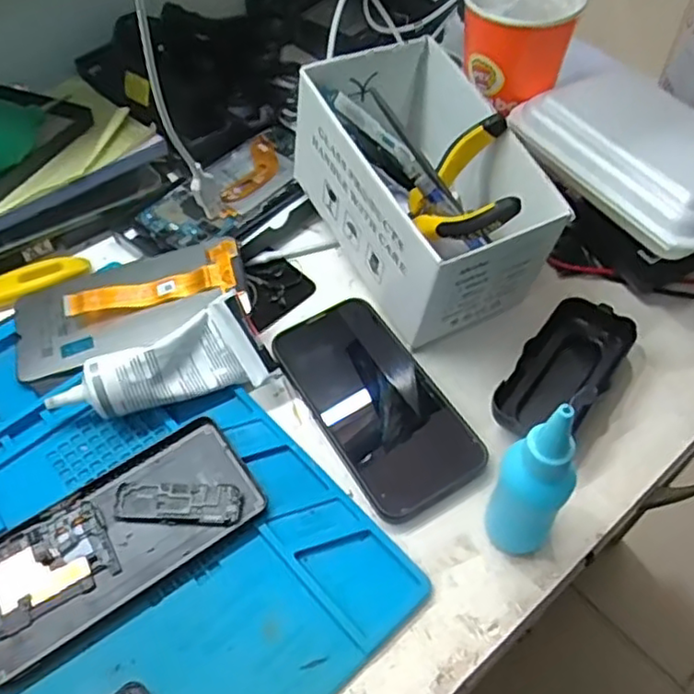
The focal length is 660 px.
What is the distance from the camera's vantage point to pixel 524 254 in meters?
0.40

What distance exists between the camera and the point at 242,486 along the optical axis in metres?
0.38

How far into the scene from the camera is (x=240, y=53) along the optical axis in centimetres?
54.6

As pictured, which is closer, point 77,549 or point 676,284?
point 77,549

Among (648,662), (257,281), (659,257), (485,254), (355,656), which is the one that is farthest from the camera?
(648,662)

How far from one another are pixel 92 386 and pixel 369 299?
0.20 metres

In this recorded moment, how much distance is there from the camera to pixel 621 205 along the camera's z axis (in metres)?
0.42

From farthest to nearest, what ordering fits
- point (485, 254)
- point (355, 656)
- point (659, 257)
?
point (659, 257), point (485, 254), point (355, 656)

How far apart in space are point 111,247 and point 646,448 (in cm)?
40.2

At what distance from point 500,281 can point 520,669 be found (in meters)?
0.82

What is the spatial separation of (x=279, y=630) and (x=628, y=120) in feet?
1.53

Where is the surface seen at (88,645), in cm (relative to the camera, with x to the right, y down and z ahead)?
(-13.2, 15.2, 33.7)

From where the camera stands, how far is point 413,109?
504 mm

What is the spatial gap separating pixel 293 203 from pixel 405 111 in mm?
110

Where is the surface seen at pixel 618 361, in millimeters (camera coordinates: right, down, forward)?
(175, 9, 424)

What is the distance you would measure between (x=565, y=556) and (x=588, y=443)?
0.236 ft

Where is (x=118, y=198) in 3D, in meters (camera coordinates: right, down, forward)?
(-0.176, -0.115, 0.510)

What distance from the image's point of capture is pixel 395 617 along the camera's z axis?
1.120ft

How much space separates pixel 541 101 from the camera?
470 millimetres

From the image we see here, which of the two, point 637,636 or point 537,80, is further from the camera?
point 637,636

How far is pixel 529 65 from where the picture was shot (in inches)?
19.39

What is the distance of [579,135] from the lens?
1.442 feet

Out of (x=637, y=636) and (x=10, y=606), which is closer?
(x=10, y=606)
